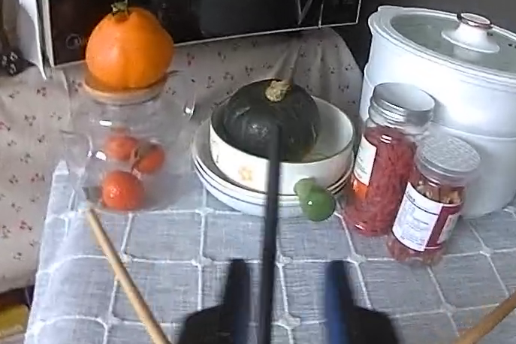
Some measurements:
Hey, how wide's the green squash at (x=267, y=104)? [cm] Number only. 10.7
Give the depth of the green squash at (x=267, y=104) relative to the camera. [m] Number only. 0.448
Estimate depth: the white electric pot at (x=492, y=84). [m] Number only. 0.388
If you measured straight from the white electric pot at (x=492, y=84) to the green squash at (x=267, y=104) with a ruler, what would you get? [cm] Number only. 21.6
